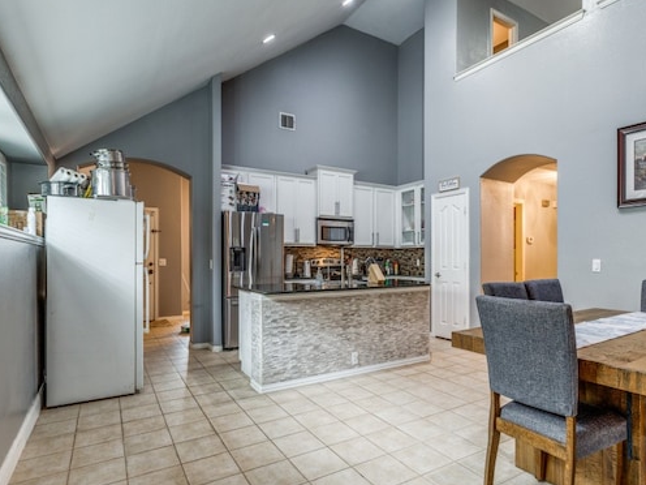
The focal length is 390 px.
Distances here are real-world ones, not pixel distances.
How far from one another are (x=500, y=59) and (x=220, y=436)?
203 inches

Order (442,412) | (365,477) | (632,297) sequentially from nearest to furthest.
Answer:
(365,477)
(442,412)
(632,297)

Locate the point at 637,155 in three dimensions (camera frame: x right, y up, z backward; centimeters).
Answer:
(294, 80, -357)

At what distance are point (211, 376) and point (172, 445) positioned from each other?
59.0 inches

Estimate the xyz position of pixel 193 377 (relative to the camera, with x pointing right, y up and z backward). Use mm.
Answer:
(-1311, -1379, -3997)

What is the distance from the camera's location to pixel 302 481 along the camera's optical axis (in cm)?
208

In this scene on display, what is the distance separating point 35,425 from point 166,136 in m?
3.70

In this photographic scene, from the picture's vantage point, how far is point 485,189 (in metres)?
5.17

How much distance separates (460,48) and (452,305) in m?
3.58

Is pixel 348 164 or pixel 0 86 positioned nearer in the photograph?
pixel 0 86

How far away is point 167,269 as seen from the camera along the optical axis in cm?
807

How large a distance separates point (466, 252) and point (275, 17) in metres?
3.65

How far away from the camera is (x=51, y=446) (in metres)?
2.57

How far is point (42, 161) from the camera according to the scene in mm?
4197

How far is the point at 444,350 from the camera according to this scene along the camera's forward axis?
5.01 meters

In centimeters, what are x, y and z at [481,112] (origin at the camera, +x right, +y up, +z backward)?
(209, 170, -514)

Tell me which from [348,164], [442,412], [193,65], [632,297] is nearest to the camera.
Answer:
[442,412]

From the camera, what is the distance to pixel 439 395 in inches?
130

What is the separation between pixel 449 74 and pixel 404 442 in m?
4.95

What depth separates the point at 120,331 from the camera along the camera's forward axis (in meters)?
3.44

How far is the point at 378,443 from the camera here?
8.14 feet

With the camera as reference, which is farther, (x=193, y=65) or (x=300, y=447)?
(x=193, y=65)
